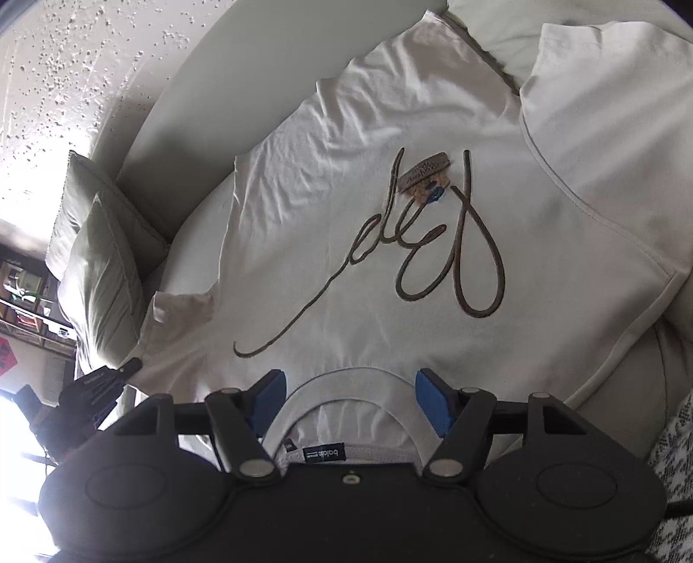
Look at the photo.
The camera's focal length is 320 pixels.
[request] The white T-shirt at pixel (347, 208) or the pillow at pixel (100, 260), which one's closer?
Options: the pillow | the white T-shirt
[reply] the white T-shirt
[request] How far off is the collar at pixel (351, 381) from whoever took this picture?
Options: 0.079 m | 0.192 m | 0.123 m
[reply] 0.192 m
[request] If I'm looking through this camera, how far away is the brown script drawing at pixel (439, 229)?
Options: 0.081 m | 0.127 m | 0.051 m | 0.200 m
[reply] 0.200 m
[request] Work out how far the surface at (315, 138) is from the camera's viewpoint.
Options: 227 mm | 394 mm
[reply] 394 mm
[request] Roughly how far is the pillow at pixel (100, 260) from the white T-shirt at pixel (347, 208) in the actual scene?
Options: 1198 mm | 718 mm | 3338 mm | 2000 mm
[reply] 718 mm
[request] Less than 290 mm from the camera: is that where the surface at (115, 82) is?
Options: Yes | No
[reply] No
